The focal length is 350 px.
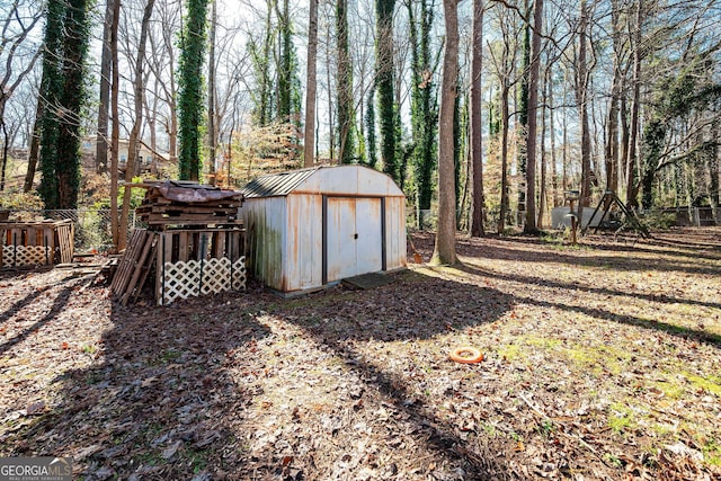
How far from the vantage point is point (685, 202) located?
2488cm

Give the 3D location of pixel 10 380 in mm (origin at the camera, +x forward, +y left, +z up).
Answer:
(3551, 3543, -1415)

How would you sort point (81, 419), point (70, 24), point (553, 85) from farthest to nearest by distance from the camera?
point (553, 85)
point (70, 24)
point (81, 419)

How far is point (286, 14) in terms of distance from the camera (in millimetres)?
18656

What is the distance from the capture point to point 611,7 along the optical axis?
8570 mm

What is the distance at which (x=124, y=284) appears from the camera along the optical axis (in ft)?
21.0

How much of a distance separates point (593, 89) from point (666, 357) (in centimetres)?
1473

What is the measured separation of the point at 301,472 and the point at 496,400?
5.71ft

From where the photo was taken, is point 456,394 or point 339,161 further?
point 339,161

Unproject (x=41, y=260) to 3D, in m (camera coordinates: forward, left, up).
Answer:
(8.79, 8.01, -0.51)

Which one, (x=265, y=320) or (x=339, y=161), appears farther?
(x=339, y=161)

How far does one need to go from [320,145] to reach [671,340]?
2359cm

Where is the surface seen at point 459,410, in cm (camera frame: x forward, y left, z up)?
(291, -82, -141)

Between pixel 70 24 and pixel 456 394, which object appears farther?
pixel 70 24

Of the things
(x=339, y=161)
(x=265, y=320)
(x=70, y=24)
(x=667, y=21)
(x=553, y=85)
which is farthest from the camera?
(x=553, y=85)

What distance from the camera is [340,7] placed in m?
17.8

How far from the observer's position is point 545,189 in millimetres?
27000

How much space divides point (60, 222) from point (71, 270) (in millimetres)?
2101

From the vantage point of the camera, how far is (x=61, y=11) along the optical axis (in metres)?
12.4

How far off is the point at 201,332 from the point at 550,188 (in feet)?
96.9

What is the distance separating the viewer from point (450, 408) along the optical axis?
2.95 m

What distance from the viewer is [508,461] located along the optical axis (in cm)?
234

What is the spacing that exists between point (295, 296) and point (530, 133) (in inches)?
532
